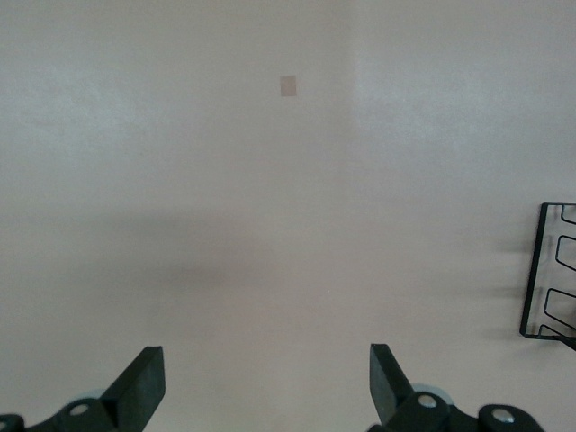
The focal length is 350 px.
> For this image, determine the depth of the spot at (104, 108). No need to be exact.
It's about 53 centimeters away.
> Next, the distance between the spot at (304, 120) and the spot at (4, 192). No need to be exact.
The distance is about 50 centimeters.
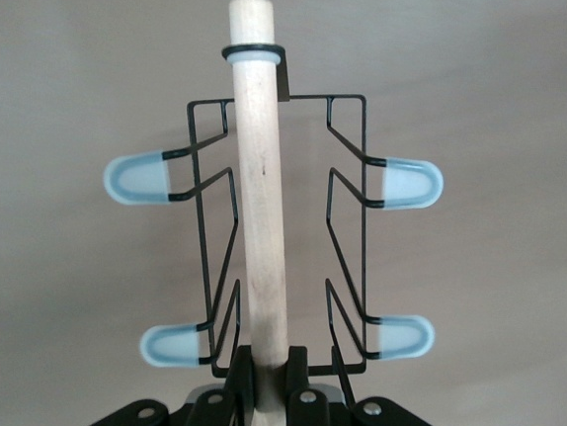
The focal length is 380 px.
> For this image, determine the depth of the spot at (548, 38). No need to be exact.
It's about 41 centimeters away.
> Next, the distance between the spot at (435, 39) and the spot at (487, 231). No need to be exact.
The distance is about 24 centimeters.
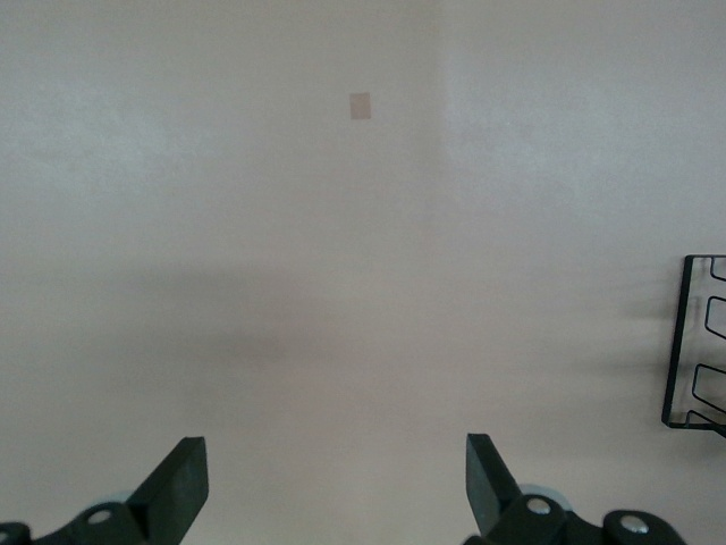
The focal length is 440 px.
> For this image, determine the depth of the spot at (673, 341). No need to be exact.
It's about 55 centimeters away.
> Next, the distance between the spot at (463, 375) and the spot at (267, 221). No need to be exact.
The distance is about 32 centimeters.
